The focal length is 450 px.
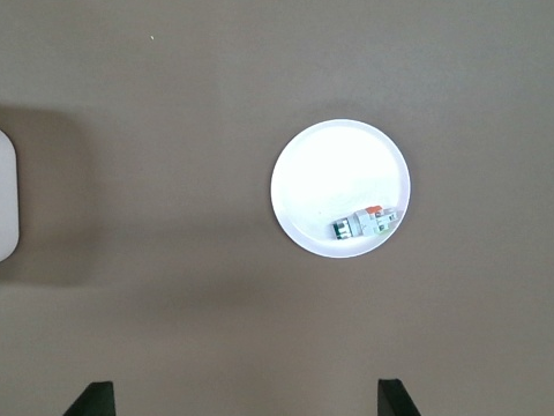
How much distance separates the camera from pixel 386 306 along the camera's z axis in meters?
0.628

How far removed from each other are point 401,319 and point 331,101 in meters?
0.319

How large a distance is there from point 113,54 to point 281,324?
43.6 cm

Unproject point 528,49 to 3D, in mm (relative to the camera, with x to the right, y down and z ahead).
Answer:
(319, -202, 573)

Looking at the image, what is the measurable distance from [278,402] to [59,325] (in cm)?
34.9

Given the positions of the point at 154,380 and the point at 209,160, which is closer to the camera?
the point at 209,160

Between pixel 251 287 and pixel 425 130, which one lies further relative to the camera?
pixel 251 287

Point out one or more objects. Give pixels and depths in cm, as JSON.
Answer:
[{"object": "pink plate", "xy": [308, 168], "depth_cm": 60.2}, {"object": "small white breaker", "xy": [365, 225], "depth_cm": 57.8}]

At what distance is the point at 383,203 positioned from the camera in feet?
1.969

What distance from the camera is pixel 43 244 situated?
0.644 meters

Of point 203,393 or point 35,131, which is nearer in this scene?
point 35,131

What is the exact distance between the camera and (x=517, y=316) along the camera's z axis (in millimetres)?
620

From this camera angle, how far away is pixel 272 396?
657 millimetres

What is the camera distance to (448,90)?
585 millimetres

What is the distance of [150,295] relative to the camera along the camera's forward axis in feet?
2.117

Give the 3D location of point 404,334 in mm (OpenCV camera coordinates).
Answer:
(183, 181, 632)

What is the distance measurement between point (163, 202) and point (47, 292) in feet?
0.742

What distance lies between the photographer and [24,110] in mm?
619
